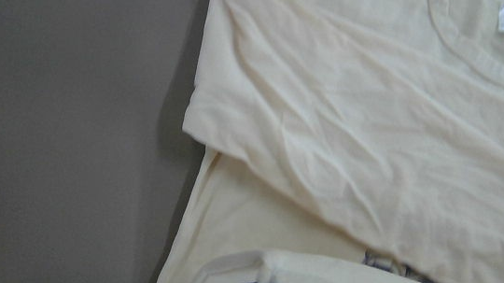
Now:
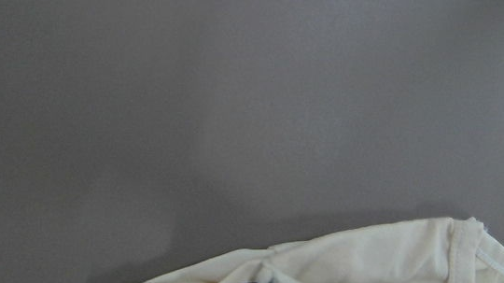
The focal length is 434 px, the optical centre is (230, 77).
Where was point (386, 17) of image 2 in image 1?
out of view
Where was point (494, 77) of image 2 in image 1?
out of view
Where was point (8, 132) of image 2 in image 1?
out of view
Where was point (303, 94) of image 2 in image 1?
out of view
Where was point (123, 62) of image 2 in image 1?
out of view
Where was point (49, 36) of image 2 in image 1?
out of view
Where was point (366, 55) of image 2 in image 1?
out of view
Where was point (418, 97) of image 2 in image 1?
out of view
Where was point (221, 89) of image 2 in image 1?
out of view
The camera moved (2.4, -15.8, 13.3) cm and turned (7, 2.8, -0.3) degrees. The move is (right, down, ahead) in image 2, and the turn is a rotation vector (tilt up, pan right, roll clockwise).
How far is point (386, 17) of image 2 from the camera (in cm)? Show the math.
Same point in image 1: out of view, so can't triangulate
Estimated depth ≈ 28.2 cm
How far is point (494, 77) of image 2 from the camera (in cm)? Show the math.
Same point in image 1: out of view, so can't triangulate
Estimated depth ≈ 30.3 cm
